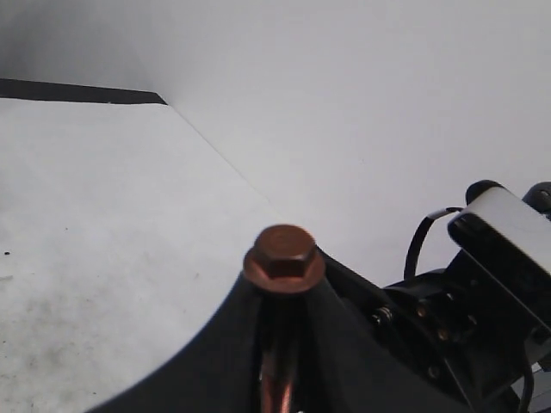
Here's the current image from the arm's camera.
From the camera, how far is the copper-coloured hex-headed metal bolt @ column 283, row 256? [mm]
96 millimetres from the camera.
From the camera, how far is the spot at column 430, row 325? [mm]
177 millimetres from the camera.
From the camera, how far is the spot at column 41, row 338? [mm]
352 millimetres from the camera.
